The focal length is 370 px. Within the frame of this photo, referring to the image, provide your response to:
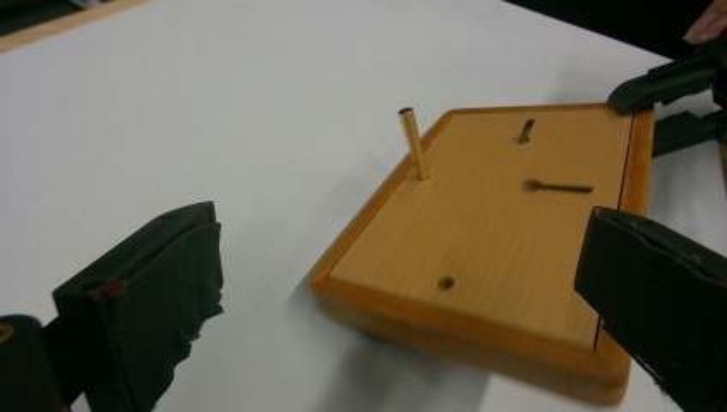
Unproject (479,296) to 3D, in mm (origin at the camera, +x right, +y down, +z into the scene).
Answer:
(44, 34, 141)

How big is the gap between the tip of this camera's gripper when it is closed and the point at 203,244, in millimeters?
55

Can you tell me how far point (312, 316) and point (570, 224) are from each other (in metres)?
0.121

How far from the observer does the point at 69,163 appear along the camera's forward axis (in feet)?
0.693

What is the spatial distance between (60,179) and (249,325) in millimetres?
139

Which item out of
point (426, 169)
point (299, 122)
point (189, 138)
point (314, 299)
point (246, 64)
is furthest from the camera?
point (246, 64)

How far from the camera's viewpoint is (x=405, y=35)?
0.368m

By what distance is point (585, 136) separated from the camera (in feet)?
0.650

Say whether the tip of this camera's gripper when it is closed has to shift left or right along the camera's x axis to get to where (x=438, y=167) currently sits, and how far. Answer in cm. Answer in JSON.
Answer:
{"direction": "right", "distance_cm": 3.3}

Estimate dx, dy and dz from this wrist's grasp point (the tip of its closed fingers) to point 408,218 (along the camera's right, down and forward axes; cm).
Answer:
(1.3, -0.1, 7.1)

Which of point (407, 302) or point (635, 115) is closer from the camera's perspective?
point (407, 302)

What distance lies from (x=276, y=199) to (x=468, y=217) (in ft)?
0.354

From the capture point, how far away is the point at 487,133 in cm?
22.8

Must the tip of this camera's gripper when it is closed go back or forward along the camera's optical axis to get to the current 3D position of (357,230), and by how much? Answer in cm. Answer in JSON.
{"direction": "forward", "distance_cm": 7.1}

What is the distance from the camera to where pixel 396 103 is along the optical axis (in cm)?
29.2

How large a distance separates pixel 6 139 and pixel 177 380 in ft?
0.606

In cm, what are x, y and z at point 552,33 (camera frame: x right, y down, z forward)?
(21.7, -19.8, 42.3)

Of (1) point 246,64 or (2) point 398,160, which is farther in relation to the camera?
(1) point 246,64

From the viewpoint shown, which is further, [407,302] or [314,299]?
[314,299]

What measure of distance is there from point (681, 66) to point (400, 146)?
0.157 m

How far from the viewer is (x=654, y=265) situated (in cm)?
6.9

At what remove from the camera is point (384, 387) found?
16.0 centimetres

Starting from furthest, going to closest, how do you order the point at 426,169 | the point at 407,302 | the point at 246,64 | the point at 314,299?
the point at 246,64 > the point at 426,169 > the point at 314,299 > the point at 407,302

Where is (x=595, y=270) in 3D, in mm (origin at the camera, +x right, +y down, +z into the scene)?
(52, 14, 84)

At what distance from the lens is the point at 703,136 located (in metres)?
0.203

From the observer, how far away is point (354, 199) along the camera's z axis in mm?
224

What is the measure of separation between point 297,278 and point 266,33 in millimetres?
247
